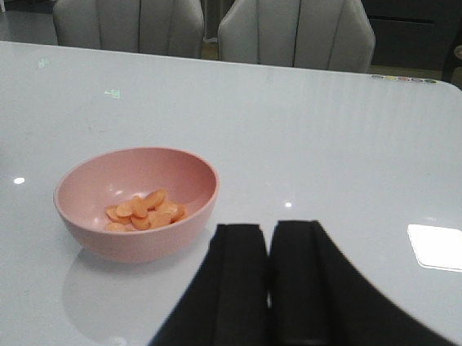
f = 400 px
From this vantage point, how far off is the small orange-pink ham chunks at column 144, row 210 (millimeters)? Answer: 393
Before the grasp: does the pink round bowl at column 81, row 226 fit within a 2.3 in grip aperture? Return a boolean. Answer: false
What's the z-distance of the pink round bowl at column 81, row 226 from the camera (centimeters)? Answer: 29.8
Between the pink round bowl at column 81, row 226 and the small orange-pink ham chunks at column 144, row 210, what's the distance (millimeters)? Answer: 96
